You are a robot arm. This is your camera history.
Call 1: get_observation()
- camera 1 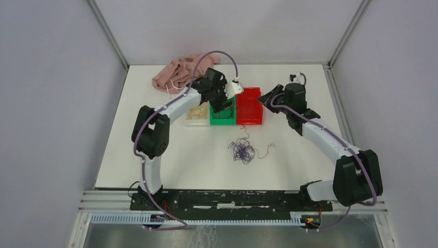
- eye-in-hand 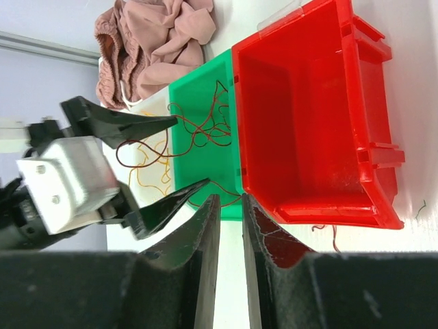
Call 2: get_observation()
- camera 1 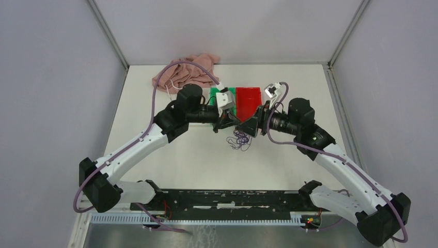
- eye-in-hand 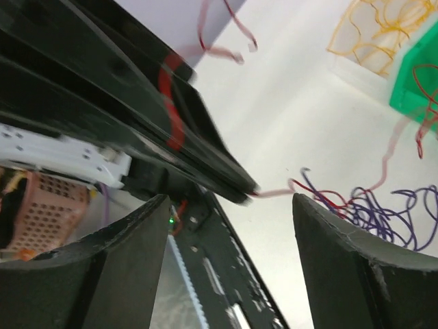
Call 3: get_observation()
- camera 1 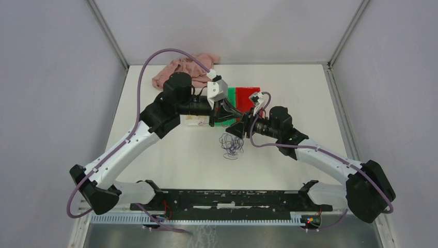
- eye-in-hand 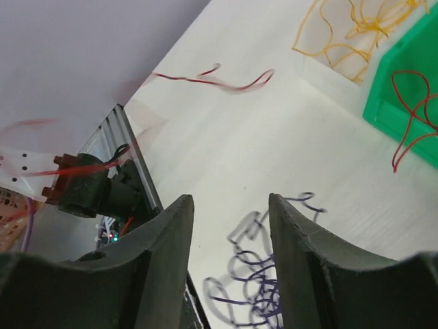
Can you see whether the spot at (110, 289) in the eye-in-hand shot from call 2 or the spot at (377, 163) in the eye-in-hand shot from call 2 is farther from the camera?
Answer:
the spot at (377, 163) in the eye-in-hand shot from call 2
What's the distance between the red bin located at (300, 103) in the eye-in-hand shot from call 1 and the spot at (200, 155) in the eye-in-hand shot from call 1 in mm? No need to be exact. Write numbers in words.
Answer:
one hundred forty-four millimetres
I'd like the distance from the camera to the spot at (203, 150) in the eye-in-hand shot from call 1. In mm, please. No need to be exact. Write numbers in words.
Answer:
three hundred ninety-one millimetres
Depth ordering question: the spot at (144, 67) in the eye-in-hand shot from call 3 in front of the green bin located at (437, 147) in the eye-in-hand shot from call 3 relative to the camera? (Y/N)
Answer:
N
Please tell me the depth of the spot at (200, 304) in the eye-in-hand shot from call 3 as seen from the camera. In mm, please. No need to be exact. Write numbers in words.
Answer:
three hundred seventy-six millimetres
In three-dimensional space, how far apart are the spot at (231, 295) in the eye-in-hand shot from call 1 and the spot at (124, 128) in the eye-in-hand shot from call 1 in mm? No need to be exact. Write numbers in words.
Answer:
two hundred seventy-five millimetres
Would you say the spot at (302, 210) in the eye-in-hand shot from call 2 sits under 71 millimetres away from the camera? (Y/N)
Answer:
N
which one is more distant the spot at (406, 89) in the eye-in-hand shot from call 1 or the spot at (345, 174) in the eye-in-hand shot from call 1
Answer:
the spot at (345, 174) in the eye-in-hand shot from call 1
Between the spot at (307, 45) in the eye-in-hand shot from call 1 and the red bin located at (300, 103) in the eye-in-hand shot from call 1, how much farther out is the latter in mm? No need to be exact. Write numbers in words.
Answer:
forty-four millimetres
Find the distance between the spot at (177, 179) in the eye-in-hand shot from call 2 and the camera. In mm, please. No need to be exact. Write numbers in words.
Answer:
five hundred seventy-five millimetres
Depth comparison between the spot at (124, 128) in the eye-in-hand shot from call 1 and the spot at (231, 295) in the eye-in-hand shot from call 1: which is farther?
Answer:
the spot at (231, 295) in the eye-in-hand shot from call 1
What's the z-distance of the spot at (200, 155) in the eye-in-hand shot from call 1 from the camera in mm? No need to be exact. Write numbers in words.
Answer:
three hundred eighty-seven millimetres
